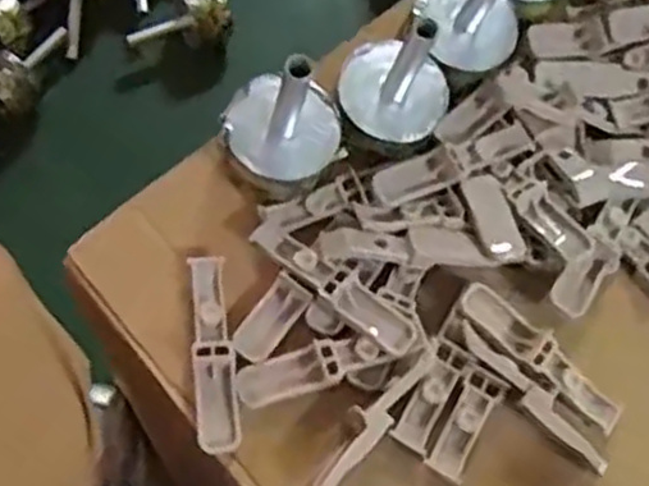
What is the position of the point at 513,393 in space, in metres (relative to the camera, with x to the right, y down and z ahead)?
(0.096, 0.076, 0.466)

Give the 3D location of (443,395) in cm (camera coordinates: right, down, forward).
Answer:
(6.1, 7.8, 46.9)

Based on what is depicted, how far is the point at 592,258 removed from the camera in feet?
1.66

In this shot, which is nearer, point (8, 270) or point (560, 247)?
point (8, 270)

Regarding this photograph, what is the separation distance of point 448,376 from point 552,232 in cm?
10.3

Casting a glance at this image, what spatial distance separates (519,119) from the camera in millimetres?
529

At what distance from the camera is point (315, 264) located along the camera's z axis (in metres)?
0.47

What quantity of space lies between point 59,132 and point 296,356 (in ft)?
1.88

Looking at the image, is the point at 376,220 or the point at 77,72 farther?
the point at 77,72

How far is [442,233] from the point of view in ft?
1.62

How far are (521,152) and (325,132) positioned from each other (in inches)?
4.72

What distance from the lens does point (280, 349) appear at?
468 millimetres

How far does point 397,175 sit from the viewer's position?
499 millimetres

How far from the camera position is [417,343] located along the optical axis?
46.8 cm

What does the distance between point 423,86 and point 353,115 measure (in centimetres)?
4.3

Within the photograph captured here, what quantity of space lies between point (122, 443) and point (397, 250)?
1.207ft

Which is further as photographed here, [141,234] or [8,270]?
[141,234]

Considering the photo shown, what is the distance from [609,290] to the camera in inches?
20.71

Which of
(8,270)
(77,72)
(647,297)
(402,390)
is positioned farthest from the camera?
(77,72)

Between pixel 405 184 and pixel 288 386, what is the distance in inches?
5.07

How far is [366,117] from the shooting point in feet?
1.60

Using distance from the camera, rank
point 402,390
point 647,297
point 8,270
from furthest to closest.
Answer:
point 647,297 > point 402,390 > point 8,270

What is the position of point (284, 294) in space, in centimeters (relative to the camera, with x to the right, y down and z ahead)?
(-2.2, 2.8, 48.0)
